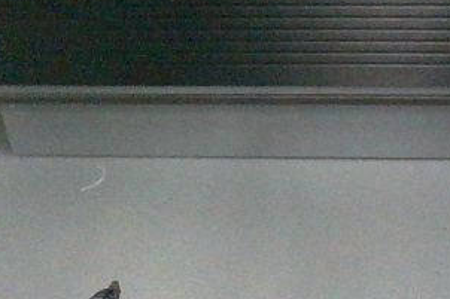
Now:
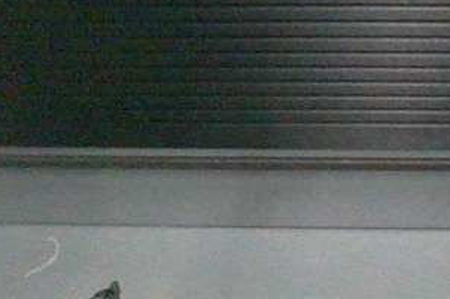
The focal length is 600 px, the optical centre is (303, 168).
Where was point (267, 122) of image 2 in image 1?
[278, 63]
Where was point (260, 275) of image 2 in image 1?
[270, 195]
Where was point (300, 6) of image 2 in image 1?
out of view
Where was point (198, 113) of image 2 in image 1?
[223, 55]
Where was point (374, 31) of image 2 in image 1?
out of view
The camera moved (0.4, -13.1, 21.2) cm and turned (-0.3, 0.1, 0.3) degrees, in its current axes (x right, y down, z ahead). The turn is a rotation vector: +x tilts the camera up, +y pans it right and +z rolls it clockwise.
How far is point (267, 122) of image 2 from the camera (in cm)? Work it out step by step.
In image 1: (278, 63)
Lens distortion: small
Without the rotation = (278, 63) rotated by (0.3, -0.1, -0.3) degrees = (276, 60)
Disparity in y = 60 - 122 = -62 px
Pixels from centre = 60 - 168 = -108 px
Depth = (focal length * move down - pixels from centre * move ahead) / disparity = (600 * (-13.1) - (-108) * 21.2) / (-62) = (-7860 - (-2289.6)) / (-62) = -5570.4 / (-62) = 89.8 cm
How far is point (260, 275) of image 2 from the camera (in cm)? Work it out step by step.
In image 1: (270, 195)
Lens distortion: small
Without the rotation = (270, 195) rotated by (0.3, -0.1, -0.3) degrees = (269, 192)
Disparity in y = 192 - 275 = -83 px
Pixels from centre = 192 - 168 = 24 px
Depth = (focal length * move down - pixels from centre * move ahead) / disparity = (600 * (-13.1) - 24 * 21.2) / (-83) = (-7860 - 508.8) / (-83) = -8368.8 / (-83) = 100.8 cm
